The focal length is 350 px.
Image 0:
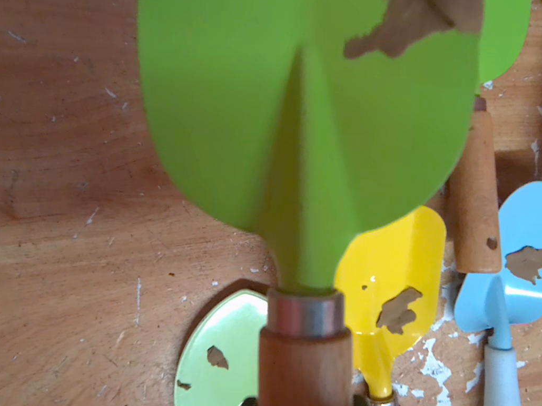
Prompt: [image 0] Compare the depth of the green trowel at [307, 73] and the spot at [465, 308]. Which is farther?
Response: The spot at [465, 308] is farther.

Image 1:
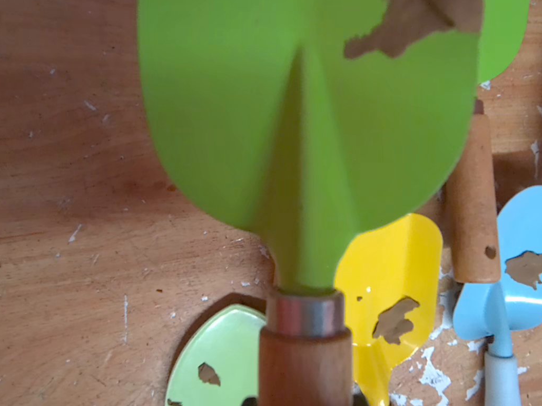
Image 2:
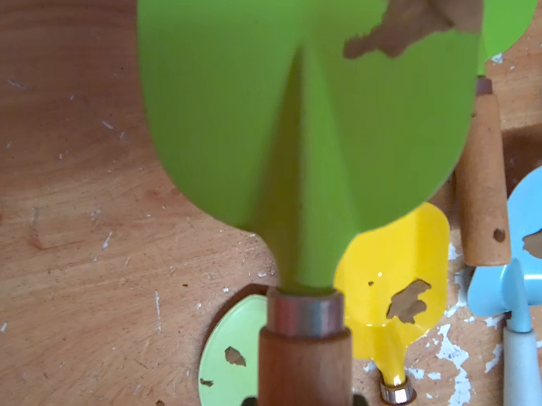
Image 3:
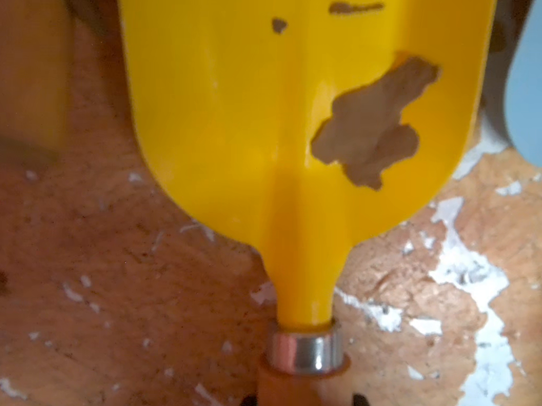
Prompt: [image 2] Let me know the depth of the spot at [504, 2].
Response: Estimated at 17.4 cm.

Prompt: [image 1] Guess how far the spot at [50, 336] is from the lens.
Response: Maybe 16.6 cm.

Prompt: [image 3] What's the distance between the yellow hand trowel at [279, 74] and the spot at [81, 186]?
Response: My estimate is 5.2 cm.

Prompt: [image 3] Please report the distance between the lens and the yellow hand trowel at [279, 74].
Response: The depth is 7.2 cm.

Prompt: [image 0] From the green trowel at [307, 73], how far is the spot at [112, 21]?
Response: About 12.6 cm apart.

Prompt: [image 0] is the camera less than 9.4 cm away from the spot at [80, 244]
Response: No.

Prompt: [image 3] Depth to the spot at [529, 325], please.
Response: The depth is 9.4 cm.

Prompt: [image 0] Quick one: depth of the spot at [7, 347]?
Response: Roughly 16.8 cm from the viewpoint.

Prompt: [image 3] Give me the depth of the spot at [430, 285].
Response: Approximately 9.2 cm.

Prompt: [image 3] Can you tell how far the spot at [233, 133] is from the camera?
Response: Somewhere near 7.5 cm.

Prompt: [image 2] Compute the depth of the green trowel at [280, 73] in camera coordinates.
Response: Somewhere near 8.2 cm.

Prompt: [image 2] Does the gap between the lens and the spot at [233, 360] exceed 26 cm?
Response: No.

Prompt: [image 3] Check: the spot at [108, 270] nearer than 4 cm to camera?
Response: No.

